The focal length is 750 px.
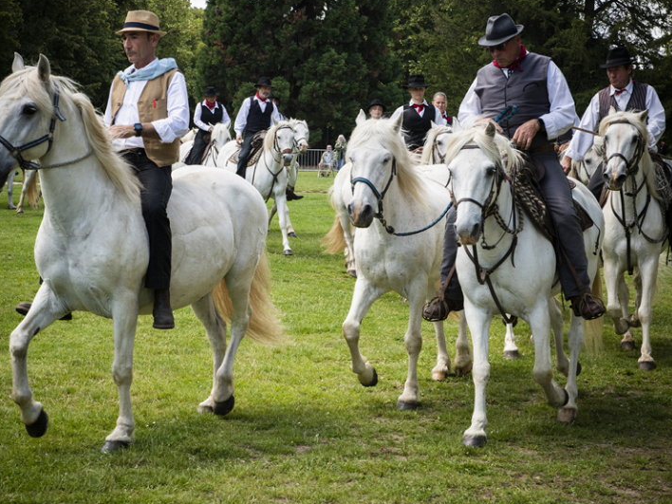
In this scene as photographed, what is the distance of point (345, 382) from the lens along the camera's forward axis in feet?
23.0

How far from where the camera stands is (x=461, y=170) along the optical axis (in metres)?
5.06

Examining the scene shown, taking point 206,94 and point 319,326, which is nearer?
point 319,326

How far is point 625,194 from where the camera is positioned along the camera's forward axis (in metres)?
8.05

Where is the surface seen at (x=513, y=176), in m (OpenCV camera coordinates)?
(1.30, -0.56, 5.53)

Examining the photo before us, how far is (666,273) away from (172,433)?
6742mm

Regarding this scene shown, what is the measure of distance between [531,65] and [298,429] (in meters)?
3.47

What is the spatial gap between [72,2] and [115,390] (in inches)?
1653

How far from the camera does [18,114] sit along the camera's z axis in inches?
181

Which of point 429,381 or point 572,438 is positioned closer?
point 572,438

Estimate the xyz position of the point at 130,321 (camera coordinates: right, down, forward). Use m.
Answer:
(-1.41, 0.48, 5.13)

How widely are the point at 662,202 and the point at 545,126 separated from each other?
3.04 metres

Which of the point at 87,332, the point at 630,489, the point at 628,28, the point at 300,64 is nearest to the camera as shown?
the point at 630,489

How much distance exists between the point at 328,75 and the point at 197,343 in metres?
44.7

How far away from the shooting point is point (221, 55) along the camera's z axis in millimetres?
52031

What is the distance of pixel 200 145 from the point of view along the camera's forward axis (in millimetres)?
17655

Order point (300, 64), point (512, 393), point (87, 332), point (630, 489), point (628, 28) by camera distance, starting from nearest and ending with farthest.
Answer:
point (630, 489) < point (512, 393) < point (87, 332) < point (628, 28) < point (300, 64)

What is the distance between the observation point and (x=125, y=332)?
5111mm

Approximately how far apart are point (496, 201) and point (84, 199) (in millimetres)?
2827

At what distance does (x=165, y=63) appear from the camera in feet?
18.7

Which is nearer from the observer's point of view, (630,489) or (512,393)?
(630,489)

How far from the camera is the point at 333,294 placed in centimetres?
1091

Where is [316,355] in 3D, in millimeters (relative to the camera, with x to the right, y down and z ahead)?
(-203, 1075, 7818)
